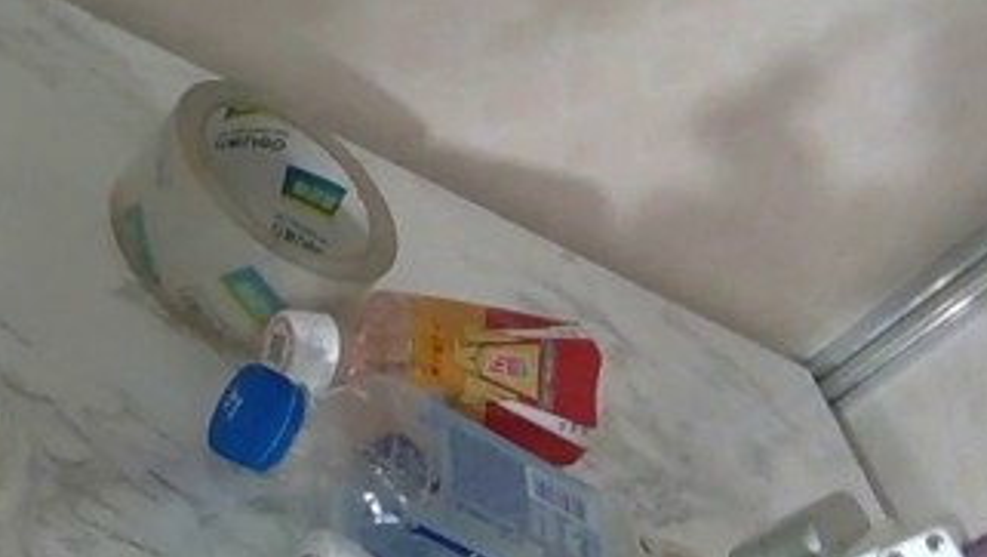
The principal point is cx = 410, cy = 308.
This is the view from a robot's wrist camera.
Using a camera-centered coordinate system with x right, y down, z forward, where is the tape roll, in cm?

(-5.9, -2.2, 42.1)

